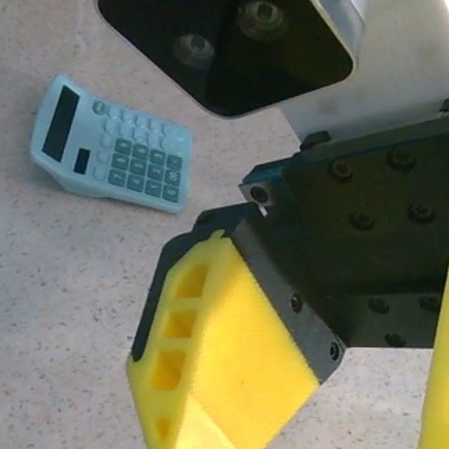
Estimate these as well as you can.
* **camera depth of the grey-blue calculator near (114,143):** 518 millimetres
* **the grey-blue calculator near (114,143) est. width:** 148 millimetres
